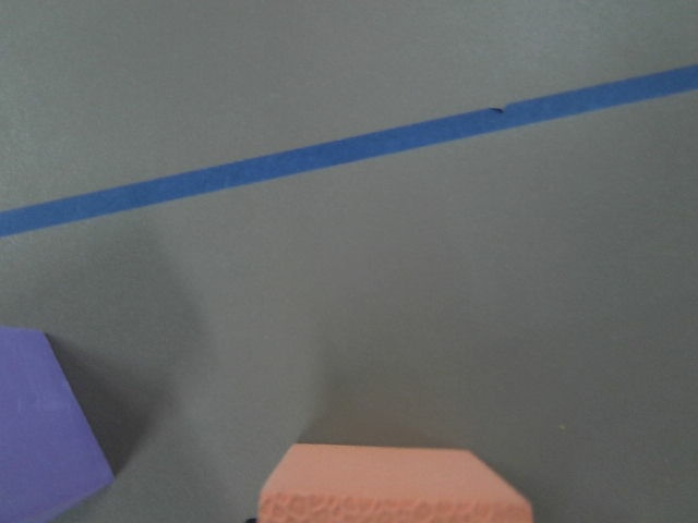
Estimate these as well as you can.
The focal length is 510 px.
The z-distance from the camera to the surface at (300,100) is 7.9 inches.
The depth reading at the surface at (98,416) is 7.2 inches.
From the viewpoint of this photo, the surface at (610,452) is 6.9 inches away.
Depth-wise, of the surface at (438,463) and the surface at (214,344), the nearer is the surface at (438,463).
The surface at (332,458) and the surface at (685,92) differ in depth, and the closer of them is the surface at (332,458).
